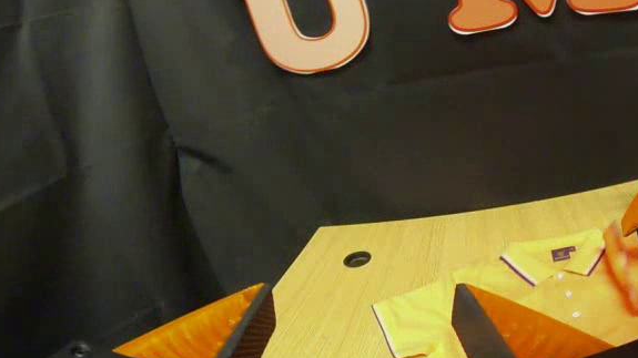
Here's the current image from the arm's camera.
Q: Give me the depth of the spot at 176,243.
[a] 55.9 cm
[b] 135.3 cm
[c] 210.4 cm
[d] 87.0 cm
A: d
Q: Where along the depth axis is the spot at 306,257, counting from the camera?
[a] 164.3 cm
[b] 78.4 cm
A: b
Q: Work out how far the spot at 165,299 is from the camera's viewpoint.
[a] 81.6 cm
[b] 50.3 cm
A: a
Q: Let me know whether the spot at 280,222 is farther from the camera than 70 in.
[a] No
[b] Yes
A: a
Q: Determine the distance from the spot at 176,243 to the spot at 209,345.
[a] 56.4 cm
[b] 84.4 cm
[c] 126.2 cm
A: b
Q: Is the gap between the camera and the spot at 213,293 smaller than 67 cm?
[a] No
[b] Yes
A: a
